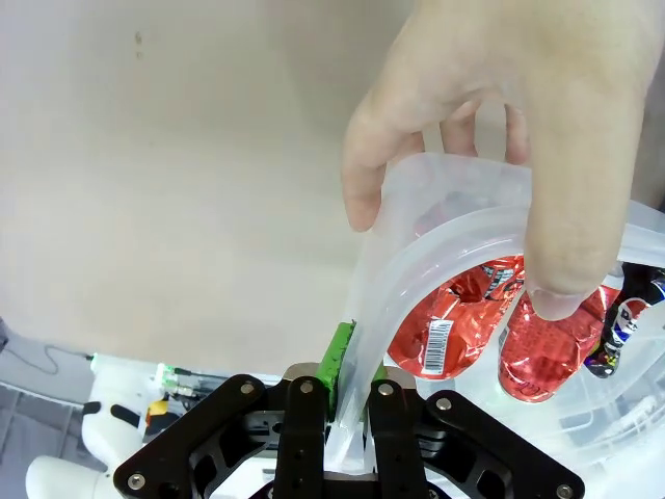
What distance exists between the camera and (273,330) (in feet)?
1.442

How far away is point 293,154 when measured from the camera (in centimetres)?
29.4

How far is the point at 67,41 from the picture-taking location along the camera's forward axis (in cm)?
20.8

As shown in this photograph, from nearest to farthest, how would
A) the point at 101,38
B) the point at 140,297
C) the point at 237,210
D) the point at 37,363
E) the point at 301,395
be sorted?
1. the point at 301,395
2. the point at 101,38
3. the point at 237,210
4. the point at 140,297
5. the point at 37,363

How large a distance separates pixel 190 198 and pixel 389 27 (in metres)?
0.215

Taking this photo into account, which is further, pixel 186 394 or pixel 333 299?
pixel 186 394

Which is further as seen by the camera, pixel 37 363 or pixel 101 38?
pixel 37 363

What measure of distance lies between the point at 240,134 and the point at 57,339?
447 mm

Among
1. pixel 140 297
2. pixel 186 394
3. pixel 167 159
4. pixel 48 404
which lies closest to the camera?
pixel 167 159

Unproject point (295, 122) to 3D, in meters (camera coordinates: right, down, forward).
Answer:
(-0.028, -0.102, 0.276)

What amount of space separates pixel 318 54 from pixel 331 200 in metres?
0.126

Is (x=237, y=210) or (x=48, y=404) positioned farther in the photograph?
(x=48, y=404)

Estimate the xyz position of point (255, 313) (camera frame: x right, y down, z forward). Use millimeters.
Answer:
(-88, 66, 419)

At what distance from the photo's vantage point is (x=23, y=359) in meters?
2.043

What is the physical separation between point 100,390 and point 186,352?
23.1cm

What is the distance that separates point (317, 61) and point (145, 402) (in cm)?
61.0

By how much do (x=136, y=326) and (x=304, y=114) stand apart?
0.342m

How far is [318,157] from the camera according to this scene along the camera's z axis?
0.972ft

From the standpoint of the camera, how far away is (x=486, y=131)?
0.930ft

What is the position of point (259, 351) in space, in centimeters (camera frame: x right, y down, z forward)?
(-9.5, 12.5, 47.0)

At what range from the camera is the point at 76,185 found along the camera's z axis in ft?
0.965

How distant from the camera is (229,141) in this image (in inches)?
11.13

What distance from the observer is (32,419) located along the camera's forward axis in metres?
2.312
